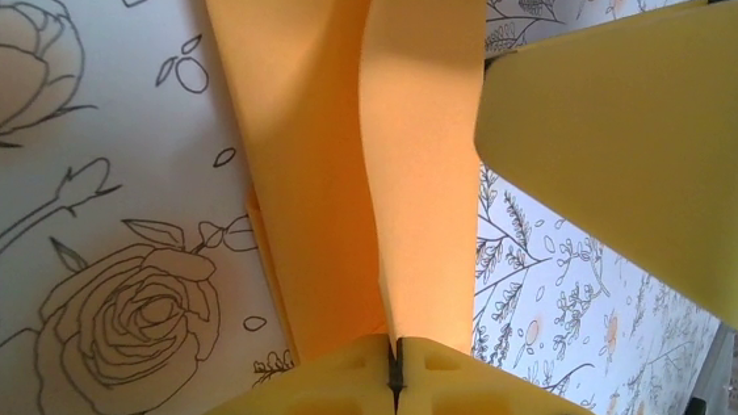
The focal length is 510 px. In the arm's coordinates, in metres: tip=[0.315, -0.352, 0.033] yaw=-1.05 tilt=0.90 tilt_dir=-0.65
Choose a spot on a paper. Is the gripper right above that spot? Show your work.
Paper: at (420, 122)
Going straight down, the gripper lands at: (333, 337)
Error right in the image ≈ 0.010 m
Error up in the image ≈ 0.043 m
Image right, in the arm's axes = (cos(yaw), sin(yaw)) = (cos(-1.05), sin(-1.05)) = (0.498, -0.867)
Image up, in the arm's axes = (-sin(yaw), cos(yaw)) = (0.867, 0.498)
Move = error right × image right + error up × image up = 0.010 × (0.498, -0.867) + 0.043 × (0.867, 0.498) = (0.042, 0.013) m
Target = tip + move = (0.315, -0.352) + (0.042, 0.013) = (0.357, -0.339) m
Length of the move = √(0.042² + 0.013²) = 0.044 m
Lined up (within 0.02 m)? 0.044 ≥ 0.02, so no
